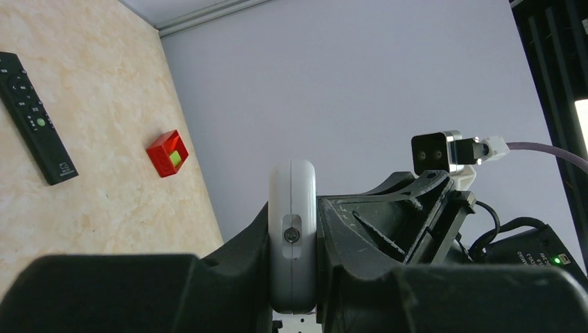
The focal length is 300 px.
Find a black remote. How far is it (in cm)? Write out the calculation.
Pixel: (23, 103)
Opposite edges: (16, 125), (45, 110)
Apparent size = sqrt((45 - 16)^2 + (125 - 110)^2) = 33 px
Actual size: about 3.5 cm
Depth = focal length * actual size / apparent size = 300 * 3.5 / 33 = 31.8 cm
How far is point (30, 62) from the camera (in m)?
0.367
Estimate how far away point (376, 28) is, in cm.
81.5
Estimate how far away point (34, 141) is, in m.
0.329
